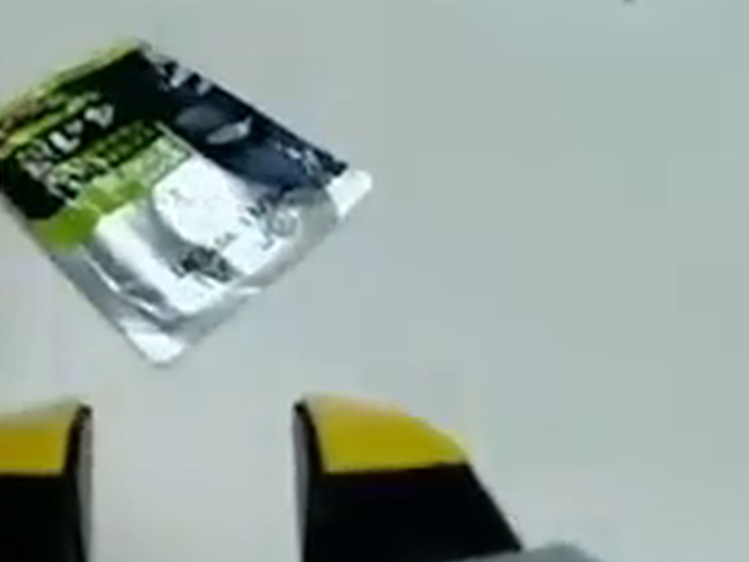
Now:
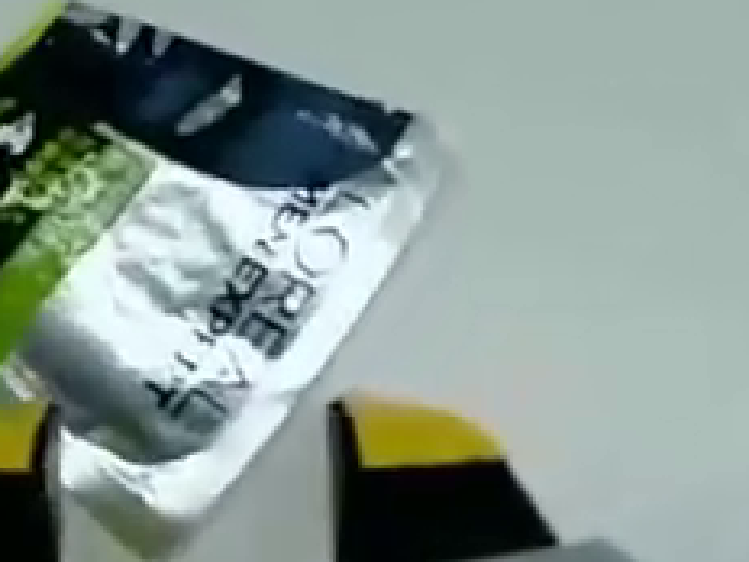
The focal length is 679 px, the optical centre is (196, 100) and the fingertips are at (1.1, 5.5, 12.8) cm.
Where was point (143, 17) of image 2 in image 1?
[192, 68]
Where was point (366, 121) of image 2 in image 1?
[318, 163]
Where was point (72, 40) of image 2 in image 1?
[141, 67]
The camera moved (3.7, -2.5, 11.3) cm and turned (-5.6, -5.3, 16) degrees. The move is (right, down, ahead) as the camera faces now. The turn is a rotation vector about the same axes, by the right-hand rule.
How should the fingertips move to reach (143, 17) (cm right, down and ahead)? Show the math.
Same point in image 1: (192, 68)
Lens distortion: small
With the camera's turn undone = (192, 68) rotated by (5.6, 5.3, -16) degrees = (236, -5)
Parallax in x = 236 - 143 = 93 px
Pixels from centre = 236 - 196 = 40 px
Depth = (focal length * move right - pixels from centre * move ahead) / parallax = (679 * 3.7 - 40 * 11.3) / 93 = (2512.3 - 452) / 93 = 2060.3 / 93 = 22.2 cm
Right of the camera = (x - centre x) * depth / focal length = (143 - 196) * 22.2 / 679 = -1.7 cm
Down from the camera = (y - centre y) * depth / focal length = (17 - 100) * 22.2 / 679 = -2.7 cm
From the fingertips = (right, down, depth) - fingertips = (-1.7, -2.7, 22.2) - (1.1, 5.5, 12.8) = (-2.8, -8.2, 9.4) cm
If I closed now, would that point be between the fingertips? no
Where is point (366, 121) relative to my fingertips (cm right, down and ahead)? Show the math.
Same point in image 1: (318, 163)
Lens distortion: small
With the camera's turn undone = (318, 163) rotated by (5.6, 5.3, -16) degrees = (387, 52)
Parallax in y = 52 - 121 = -69 px
Pixels from centre = 52 - 100 = -48 px
Depth = (focal length * move down - pixels from centre * move ahead) / parallax = (679 * (-2.5) - (-48) * 11.3) / (-69) = (-1697.5 - (-542.4)) / (-69) = -1155.1 / (-69) = 16.7 cm
Right of the camera = (x - centre x) * depth / focal length = (366 - 196) * 16.7 / 679 = 4.2 cm
Down from the camera = (y - centre y) * depth / focal length = (121 - 100) * 16.7 / 679 = 0.5 cm
From the fingertips = (right, down, depth) - fingertips = (4.2, 0.5, 16.7) - (1.1, 5.5, 12.8) = (3.1, -5.0, 3.9) cm
If I closed now, would that point be between the fingertips? no
